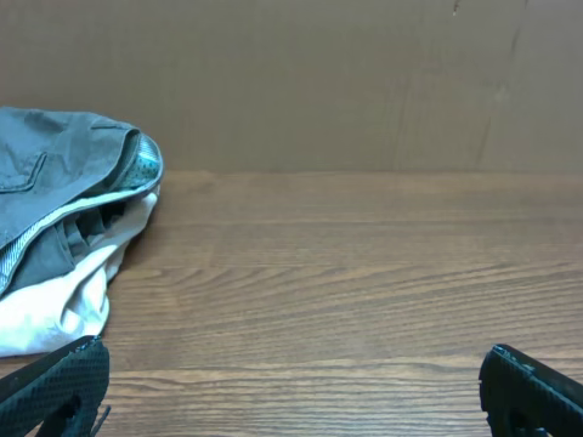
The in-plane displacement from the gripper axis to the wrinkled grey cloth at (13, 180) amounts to 27 cm to the left and 6 cm down.
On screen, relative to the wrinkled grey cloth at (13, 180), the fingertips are lower.
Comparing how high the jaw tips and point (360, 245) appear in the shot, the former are lower.
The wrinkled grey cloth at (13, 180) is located 40 cm from the end effector's fingertips.
